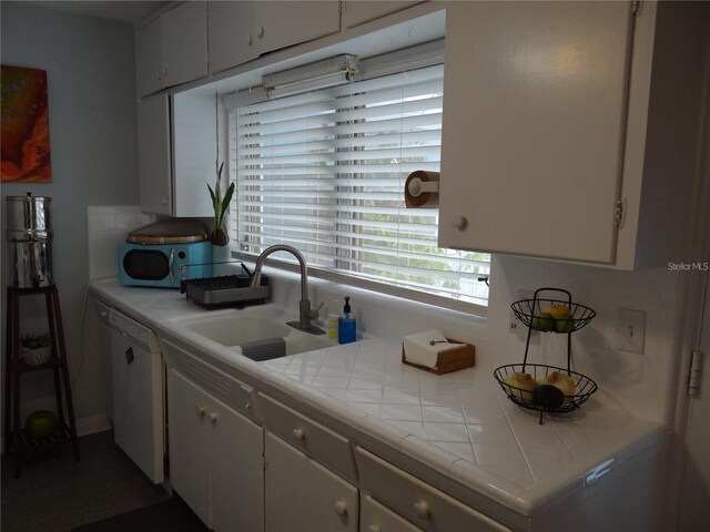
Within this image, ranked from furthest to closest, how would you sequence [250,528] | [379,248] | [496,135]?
[379,248], [250,528], [496,135]

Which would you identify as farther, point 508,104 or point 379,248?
point 379,248

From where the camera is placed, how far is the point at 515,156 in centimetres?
130

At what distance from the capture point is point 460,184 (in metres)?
1.43

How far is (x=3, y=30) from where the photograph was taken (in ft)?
9.37

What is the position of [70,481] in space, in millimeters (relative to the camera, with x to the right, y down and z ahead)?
(-1440, 1092, 2766)

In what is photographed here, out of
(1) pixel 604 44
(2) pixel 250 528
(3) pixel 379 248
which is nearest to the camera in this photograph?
(1) pixel 604 44

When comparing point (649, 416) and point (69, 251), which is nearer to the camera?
point (649, 416)

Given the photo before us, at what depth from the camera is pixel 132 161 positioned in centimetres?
333

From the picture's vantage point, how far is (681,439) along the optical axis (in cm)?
135

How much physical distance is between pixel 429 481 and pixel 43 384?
2760 millimetres

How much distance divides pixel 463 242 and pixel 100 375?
2.72 metres

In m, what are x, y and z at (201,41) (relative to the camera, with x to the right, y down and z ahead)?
(-0.73, -1.07, 2.60)

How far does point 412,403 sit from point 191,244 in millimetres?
1953

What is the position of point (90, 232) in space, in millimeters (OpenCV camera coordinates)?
(-1551, -198, 3203)

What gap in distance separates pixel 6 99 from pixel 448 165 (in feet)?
8.49

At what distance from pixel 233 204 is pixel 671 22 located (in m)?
2.58

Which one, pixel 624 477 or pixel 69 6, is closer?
pixel 624 477

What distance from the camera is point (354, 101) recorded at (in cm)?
232

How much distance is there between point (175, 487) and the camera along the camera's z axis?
2.43m

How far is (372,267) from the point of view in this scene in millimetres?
2326

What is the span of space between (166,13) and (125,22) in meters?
0.49

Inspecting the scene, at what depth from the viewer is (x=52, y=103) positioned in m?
3.02
